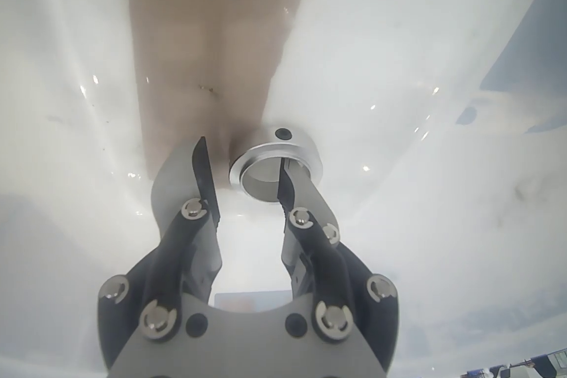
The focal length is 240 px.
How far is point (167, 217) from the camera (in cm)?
9.1
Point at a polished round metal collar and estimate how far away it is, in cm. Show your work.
Location: (256, 154)
Endpoints: (230, 181), (314, 144)
Size in the image = sqrt((314 - 230)**2 + (181 - 144)**2) = 92 px
Actual size ~ 4.8 cm
Distance from the camera = focal length * actual size / size in the image = 240 * 4.8 / 92 = 12.5 cm
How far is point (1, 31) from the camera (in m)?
0.086
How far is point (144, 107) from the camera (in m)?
0.113
